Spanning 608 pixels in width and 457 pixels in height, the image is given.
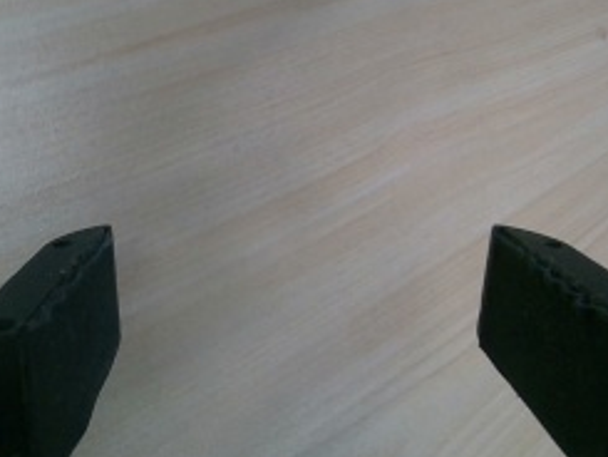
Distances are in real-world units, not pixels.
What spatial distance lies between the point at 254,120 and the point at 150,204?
0.035 m

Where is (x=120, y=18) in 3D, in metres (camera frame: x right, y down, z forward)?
(-0.042, -0.048, 0.118)

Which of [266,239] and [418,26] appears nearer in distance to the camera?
[266,239]

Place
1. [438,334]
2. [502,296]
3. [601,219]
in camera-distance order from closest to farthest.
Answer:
1. [502,296]
2. [438,334]
3. [601,219]

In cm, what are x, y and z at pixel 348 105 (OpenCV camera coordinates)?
(1.2, -3.4, 15.2)

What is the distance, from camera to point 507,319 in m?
0.095

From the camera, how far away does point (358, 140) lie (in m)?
0.152

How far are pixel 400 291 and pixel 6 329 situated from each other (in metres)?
0.112

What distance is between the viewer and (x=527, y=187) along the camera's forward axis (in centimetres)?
19.0

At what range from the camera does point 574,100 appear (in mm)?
210

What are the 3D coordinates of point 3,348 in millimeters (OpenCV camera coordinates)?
(-35, 14, 59)

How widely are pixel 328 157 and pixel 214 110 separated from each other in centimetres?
3.4

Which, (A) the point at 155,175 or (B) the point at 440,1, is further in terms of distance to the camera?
(B) the point at 440,1

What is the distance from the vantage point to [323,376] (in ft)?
0.452

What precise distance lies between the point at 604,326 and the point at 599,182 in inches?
6.26

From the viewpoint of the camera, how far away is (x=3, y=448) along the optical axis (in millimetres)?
61

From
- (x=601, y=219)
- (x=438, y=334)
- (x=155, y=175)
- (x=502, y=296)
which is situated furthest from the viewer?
(x=601, y=219)

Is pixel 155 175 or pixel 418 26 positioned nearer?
pixel 155 175

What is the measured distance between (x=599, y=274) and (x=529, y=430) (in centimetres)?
11.4

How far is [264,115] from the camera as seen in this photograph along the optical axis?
0.448 feet

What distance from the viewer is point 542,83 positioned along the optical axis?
0.201m

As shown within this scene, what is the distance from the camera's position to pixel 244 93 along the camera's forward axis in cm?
13.4

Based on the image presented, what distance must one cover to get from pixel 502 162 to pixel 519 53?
42 mm
